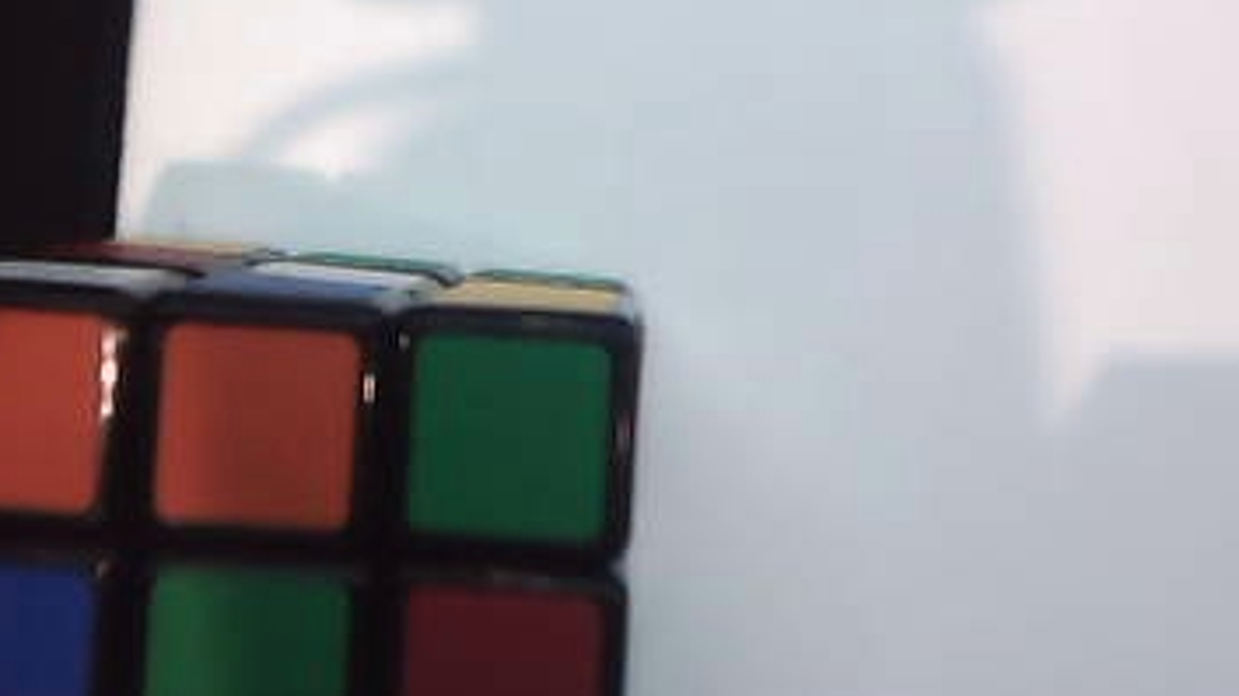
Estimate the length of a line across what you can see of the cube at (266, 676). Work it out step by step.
Actual span ≈ 1.5 cm
Edge pixels: (144, 669), (346, 682)
Span in the image = √((346 − 144)² + (682 − 669)²) = 202 px
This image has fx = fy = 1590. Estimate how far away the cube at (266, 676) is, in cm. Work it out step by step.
Distance from the camera = focal length × actual span ÷ span in the image = 1590 × 1.5 ÷ 202 = 11.8 cm
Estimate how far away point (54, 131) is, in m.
0.174
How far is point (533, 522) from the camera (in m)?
0.118
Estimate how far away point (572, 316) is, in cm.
12.0
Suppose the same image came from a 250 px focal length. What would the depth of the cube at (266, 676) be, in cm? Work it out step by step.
Distance from the camera = focal length × actual span ÷ span in the image = 250 × 1.5 ÷ 202 = 1.9 cm
